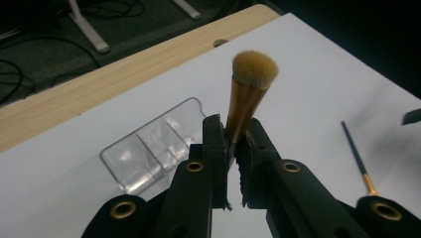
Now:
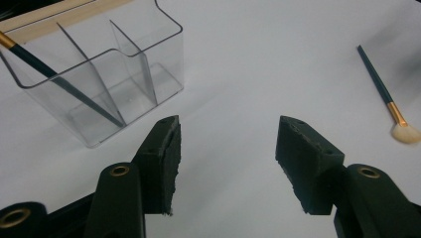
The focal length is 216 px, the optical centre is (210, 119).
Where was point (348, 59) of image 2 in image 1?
[334, 133]
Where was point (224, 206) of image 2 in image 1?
out of view
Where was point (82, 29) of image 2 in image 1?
[149, 132]
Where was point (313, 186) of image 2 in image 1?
on the gripper
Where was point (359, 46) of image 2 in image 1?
[343, 121]
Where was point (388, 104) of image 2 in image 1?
[363, 175]
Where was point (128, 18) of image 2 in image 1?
[179, 119]
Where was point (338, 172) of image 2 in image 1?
on the gripper
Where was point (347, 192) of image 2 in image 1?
on the gripper
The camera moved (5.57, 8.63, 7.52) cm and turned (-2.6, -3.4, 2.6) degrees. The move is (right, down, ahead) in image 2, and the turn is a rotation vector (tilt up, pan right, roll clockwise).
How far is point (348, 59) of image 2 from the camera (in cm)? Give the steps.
Same point in image 1: (334, 133)
Lens distortion: small
Corrected for the turn = (334, 133) rotated by (2.6, 3.4, -2.6) degrees = (352, 117)
Disparity in y = 117 - 59 = 58 px
Pixels from centre = 117 - 119 = -2 px
Depth = (focal length × move down - pixels from centre × move ahead) / disparity = (216 × 8.63 - (-2) × 7.52) / 58 = (1864.08 - (-15.04)) / 58 = 1879.12 / 58 = 32.4 cm
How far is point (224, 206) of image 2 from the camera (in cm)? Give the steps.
Same point in image 1: out of view, so can't triangulate
Estimated depth ≈ 20.6 cm
